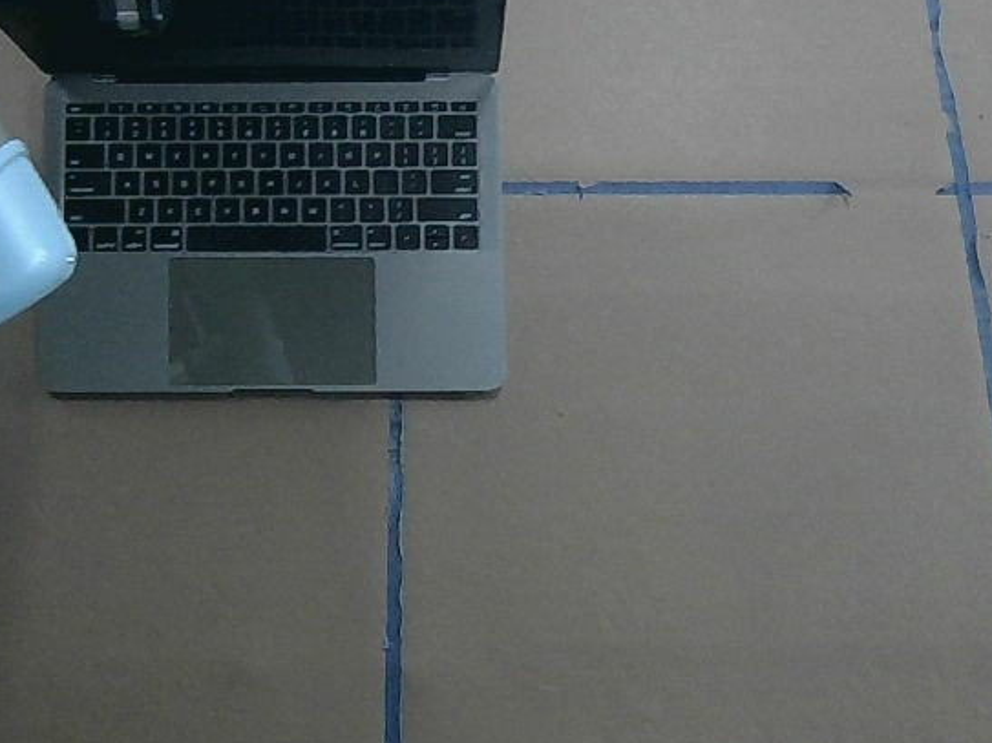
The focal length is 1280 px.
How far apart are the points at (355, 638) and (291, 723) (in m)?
0.063
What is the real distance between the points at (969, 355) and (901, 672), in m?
0.220
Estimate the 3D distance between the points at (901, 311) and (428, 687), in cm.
40.5
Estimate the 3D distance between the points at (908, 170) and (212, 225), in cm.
48.8
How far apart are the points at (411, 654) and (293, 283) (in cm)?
25.6
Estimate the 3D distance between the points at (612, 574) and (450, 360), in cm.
17.2
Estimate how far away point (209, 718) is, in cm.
76.9
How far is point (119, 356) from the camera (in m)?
0.839
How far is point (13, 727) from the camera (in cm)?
76.7
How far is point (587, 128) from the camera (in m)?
0.917
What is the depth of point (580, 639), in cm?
79.0
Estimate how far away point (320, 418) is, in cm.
83.9
